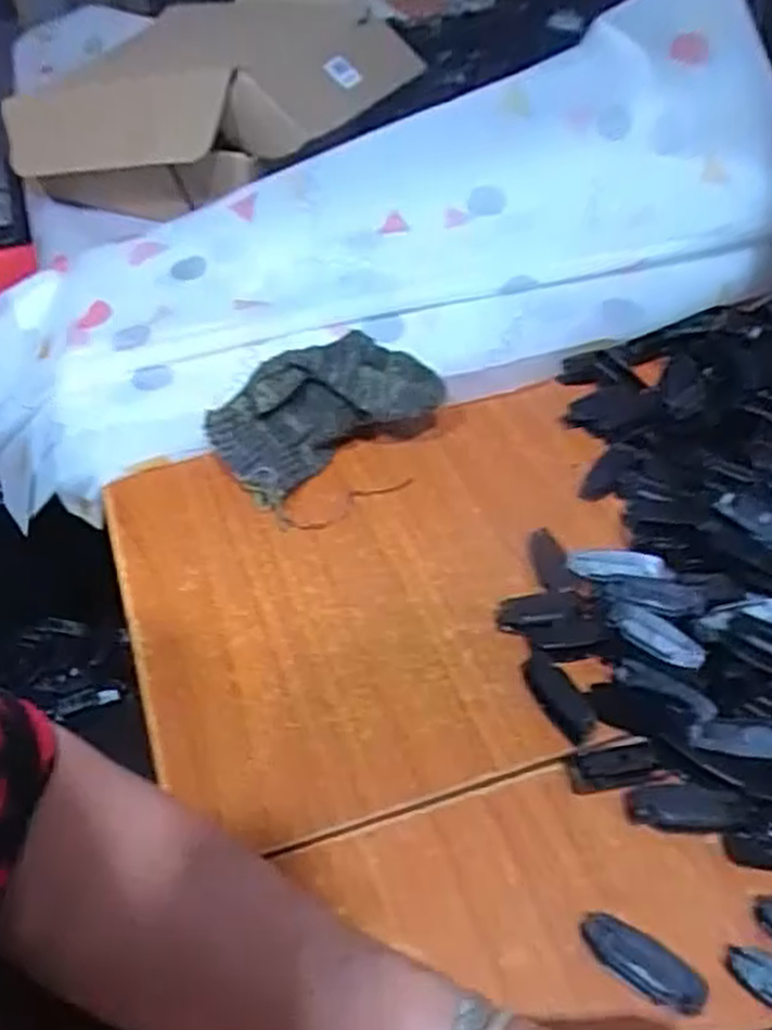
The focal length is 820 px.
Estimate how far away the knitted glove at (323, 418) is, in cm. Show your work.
Edge pixels: (222, 463), (413, 356)
Physical size: about 14.4 cm
Size in pixels = sqrt((413 - 222)^2 + (463 - 356)^2) = 219 px
Distance from the camera = focal length * physical size / size in pixels = 820 * 14.4 / 219 = 53.9 cm
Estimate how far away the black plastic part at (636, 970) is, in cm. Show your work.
Edge pixels: (581, 919), (705, 1006)
Physical size: about 6.2 cm
Size in pixels = sqrt((705 - 581)^2 + (1006 - 919)^2) = 151 px
Distance from the camera = focal length * physical size / size in pixels = 820 * 6.2 / 151 = 33.7 cm
